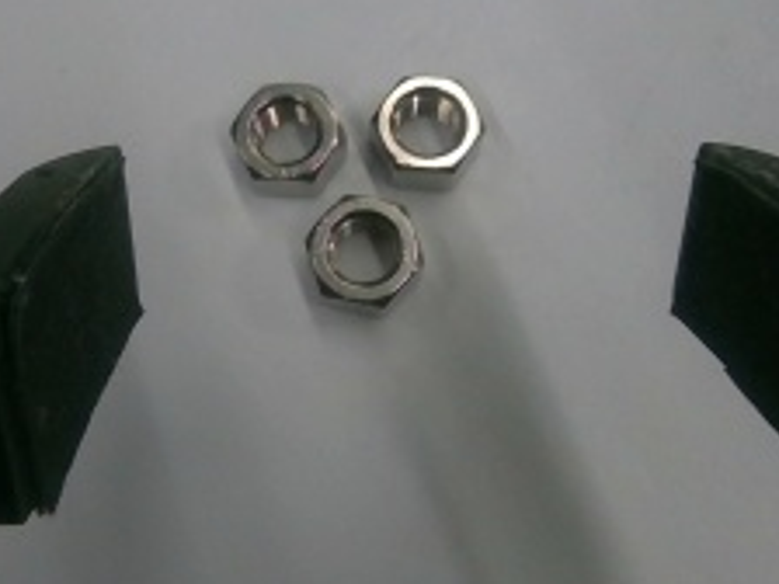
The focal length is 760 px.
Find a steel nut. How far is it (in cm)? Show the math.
Position in the image: (429, 119)
Opposite edges: (373, 132), (481, 132)
Apparent size = 481 - 373 = 108 px
True size ≈ 2.1 cm
Distance = focal length * true size / apparent size = 760 * 2.1 / 108 = 14.8 cm
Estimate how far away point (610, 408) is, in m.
0.14
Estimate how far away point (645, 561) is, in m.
0.14
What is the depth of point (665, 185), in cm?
15.7
